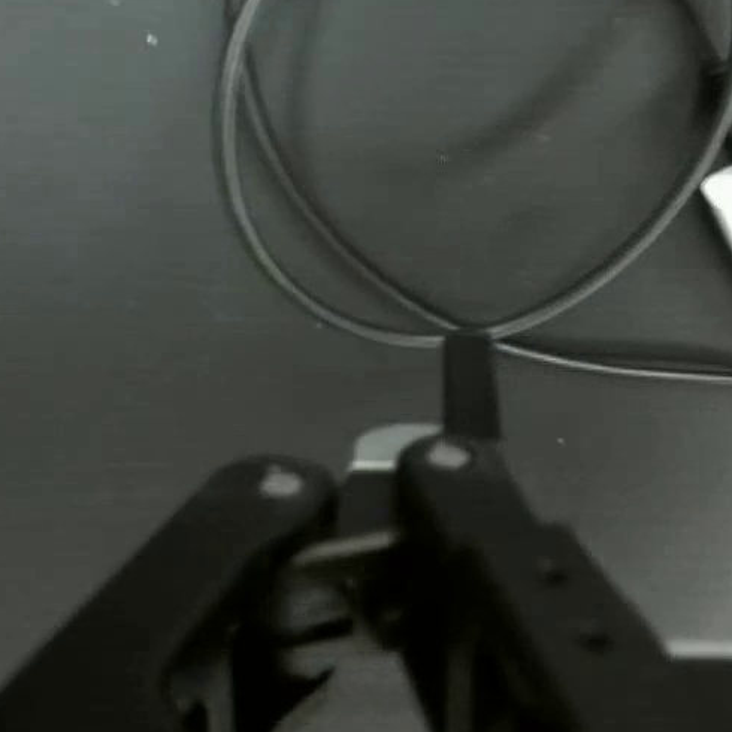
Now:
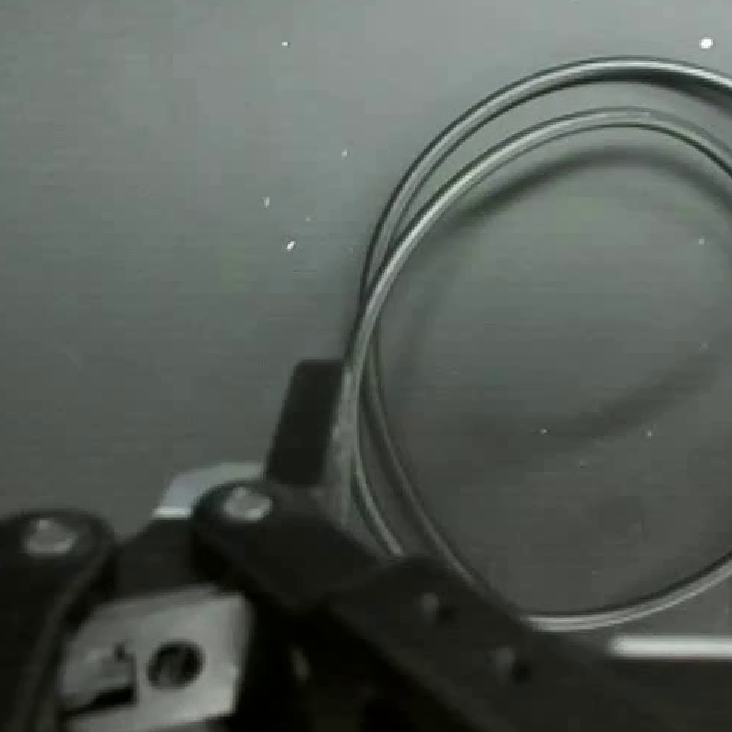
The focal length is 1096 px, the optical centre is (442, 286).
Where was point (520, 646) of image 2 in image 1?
on the gripper
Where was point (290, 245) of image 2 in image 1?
[150, 39]
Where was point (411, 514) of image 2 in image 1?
[340, 260]
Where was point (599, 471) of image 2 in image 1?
[503, 181]
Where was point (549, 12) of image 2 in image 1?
out of view
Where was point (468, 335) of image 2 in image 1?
[347, 84]
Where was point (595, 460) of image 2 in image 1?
[497, 173]
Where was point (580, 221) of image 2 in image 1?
out of view
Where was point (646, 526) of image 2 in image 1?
[558, 221]
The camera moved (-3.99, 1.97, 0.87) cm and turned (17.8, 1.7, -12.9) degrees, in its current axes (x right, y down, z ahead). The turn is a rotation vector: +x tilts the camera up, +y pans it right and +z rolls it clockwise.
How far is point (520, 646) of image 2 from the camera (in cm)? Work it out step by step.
In image 1: it moves with the camera, so can't triangulate
Estimated depth ~ 8.8 cm
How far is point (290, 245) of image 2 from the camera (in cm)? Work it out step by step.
In image 1: (150, 39)
Lens distortion: small
With the camera's turn undone = (150, 39) rotated by (-17.8, -1.7, 12.9) degrees = (148, 319)
Shift in x = 148 - 290 = -142 px
Pixels from centre = 148 - 442 = -294 px
Depth = (focal length * move right - pixels from centre * move ahead) / shift = (1096 * (-3.99) - (-294) * 0.87) / (-142) = (-4373.04 - (-255.78)) / (-142) = -4117.26 / (-142) = 29.0 cm
